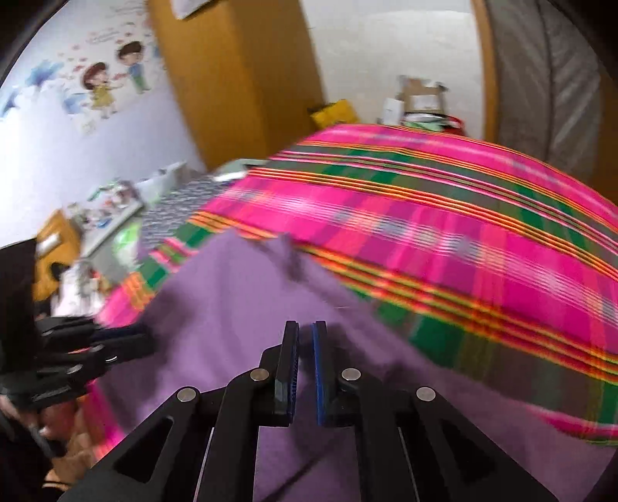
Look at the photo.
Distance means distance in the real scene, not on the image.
The segment joining the spot at pixel 396,74 and the spot at pixel 202,177 has a length of 1095 mm.
From the spot at pixel 157,107 to the spot at pixel 367,243 it is 1756 mm.
The spot at pixel 365,228 appears at a camera distance of 229 mm.
The estimated depth of the spot at pixel 396,74 from the camera is 879 mm.
The distance between the camera and the spot at pixel 202,177 comes out to 586 mm.
The spot at pixel 365,228 and the spot at pixel 399,69 are 1219 mm apart.
The camera sees the spot at pixel 399,69 at a depth of 846 mm.
